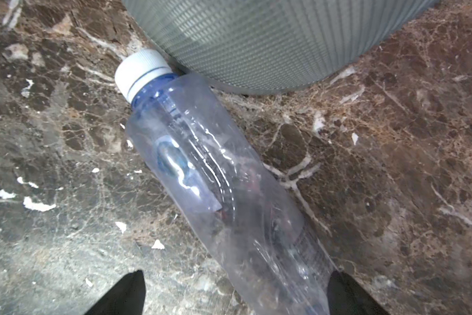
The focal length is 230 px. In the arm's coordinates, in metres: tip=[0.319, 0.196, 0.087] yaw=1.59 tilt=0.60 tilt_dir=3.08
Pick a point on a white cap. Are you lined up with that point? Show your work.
White cap: at (142, 73)
Spot straight below the gripper: (229, 265)
Offset right in the picture ~ -0.047 m
Offset up in the picture ~ 0.096 m
Picture right, in the arm's axes = (cos(yaw), sin(yaw)) = (cos(1.59), sin(1.59)) = (-0.019, 1.000)
Picture up, in the arm's axes = (-sin(yaw), cos(yaw)) = (-1.000, -0.019)
Move = offset right * picture right + offset up * picture up = -0.047 * (-0.019, 1.000) + 0.096 * (-1.000, -0.019) = (-0.095, -0.049) m
Target = tip + move = (0.319, 0.196) + (-0.095, -0.049) = (0.224, 0.147) m
Distance to move = sqrt((-0.095)**2 + (-0.049)**2) = 0.107 m
Lined up (within 0.02 m)? 0.107 >= 0.02, so no
